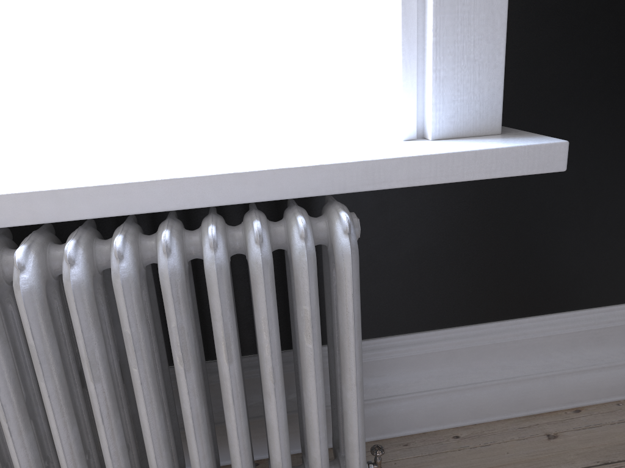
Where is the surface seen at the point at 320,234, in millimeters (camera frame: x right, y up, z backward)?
(16, 22, -1136)

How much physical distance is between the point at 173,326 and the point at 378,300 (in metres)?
0.67

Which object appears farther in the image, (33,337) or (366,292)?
(366,292)

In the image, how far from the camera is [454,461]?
5.06ft

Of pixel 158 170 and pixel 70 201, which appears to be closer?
pixel 70 201

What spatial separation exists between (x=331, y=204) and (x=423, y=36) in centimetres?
46

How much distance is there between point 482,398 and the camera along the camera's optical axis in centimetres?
167

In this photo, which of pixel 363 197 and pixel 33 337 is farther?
pixel 363 197

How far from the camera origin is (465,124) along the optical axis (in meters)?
1.28

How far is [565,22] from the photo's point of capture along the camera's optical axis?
4.52ft

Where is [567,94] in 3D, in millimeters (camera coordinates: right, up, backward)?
(681, 400, -1442)

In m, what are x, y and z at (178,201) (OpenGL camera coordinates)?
(-0.26, 0.09, -1.07)

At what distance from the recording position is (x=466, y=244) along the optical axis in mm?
1534

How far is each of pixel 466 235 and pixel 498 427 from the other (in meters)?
0.62

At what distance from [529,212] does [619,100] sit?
378 millimetres

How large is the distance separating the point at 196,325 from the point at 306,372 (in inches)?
11.7

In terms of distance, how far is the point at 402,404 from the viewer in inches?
64.2

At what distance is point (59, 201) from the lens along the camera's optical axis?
1.03 meters

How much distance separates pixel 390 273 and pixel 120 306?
2.52ft

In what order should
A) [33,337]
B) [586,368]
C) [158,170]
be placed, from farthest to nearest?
[586,368] → [158,170] → [33,337]

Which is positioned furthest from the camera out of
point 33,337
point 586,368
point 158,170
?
point 586,368

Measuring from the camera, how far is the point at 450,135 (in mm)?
1279

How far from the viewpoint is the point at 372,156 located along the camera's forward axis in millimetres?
1125
